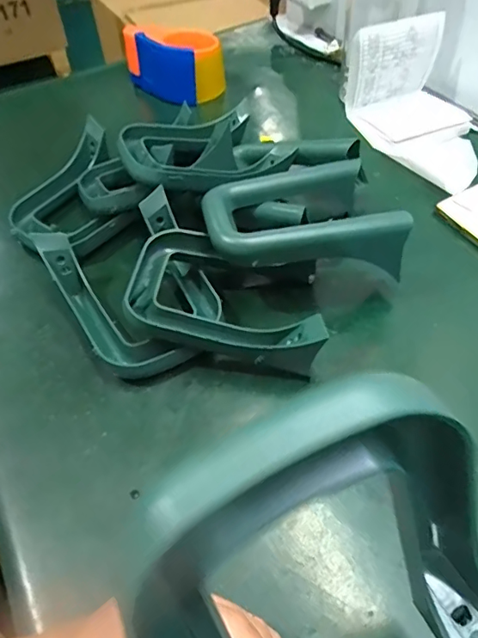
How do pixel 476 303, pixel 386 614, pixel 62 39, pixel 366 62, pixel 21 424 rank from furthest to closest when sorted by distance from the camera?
pixel 62 39 > pixel 366 62 > pixel 476 303 > pixel 21 424 > pixel 386 614

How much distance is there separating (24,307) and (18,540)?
0.703 ft

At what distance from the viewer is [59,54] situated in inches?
92.73

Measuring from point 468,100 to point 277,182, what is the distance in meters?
0.34

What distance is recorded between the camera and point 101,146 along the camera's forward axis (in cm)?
56.9

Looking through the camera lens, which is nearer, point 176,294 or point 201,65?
point 176,294

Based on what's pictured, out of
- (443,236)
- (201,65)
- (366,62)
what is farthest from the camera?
(201,65)

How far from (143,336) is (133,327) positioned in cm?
1.1

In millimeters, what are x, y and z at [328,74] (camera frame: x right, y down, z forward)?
(131, -356, 719)

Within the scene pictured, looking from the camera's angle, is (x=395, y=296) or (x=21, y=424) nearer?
(x=21, y=424)

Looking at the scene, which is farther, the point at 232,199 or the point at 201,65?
the point at 201,65

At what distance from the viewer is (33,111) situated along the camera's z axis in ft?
2.17

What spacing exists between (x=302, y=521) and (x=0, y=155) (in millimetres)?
566

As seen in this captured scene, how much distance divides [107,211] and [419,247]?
31.0 centimetres

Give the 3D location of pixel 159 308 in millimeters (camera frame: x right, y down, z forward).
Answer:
(-63, -9, 394)

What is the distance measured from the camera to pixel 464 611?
20.5 cm

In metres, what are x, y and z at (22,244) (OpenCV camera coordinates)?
(-0.227, -0.078, 0.518)

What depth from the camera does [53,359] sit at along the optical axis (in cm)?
42.8

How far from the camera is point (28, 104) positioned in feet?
2.24

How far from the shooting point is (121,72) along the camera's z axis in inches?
29.96

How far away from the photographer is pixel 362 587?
298 millimetres

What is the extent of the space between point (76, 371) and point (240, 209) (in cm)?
20.6

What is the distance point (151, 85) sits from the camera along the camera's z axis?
0.69 meters
